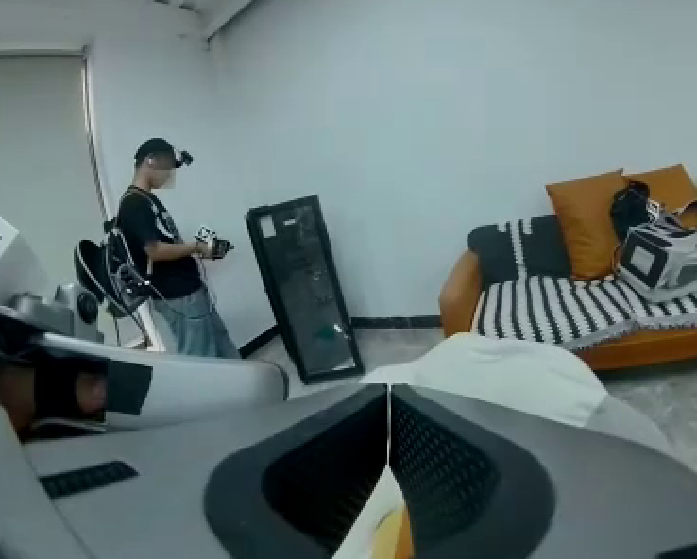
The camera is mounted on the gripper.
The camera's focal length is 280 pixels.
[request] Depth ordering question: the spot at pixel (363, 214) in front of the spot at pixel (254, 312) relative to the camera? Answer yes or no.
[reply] Yes
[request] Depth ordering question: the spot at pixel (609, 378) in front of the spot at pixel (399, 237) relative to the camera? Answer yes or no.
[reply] Yes
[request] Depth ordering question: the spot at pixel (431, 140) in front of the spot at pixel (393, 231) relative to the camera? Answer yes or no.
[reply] Yes
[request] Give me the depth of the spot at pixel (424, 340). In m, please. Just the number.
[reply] 1.84
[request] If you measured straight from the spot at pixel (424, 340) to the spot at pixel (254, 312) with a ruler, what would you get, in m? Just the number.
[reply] 1.43
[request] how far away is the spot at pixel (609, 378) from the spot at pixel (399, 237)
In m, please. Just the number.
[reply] 1.37
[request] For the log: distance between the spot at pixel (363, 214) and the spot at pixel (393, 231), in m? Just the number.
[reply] 0.24
